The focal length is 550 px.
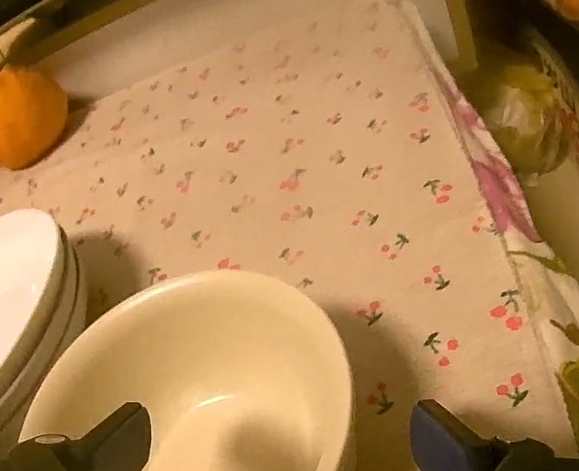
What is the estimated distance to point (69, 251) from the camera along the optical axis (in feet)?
0.860

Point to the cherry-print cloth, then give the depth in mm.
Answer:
(279, 180), 312 mm

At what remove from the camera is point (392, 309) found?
0.218 meters

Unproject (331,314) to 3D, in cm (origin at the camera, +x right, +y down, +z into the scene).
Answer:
(1.7, 3.2, 22.8)

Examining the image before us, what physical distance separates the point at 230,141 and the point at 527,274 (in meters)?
0.219

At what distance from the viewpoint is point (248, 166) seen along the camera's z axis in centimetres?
33.3

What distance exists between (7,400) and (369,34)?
0.340m

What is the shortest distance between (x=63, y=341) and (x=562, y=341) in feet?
0.679

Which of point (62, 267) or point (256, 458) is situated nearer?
point (256, 458)

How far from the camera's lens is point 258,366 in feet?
0.618

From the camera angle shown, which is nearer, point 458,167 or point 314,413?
point 314,413

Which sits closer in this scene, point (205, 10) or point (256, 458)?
point (256, 458)

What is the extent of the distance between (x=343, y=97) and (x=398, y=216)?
0.129m

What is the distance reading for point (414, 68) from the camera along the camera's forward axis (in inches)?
13.24

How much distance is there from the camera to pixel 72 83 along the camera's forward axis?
1.726ft

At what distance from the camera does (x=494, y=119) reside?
620 mm

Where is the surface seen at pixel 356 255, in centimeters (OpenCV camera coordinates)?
(3.0, 0.9, 24.5)

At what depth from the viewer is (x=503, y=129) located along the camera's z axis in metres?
0.621
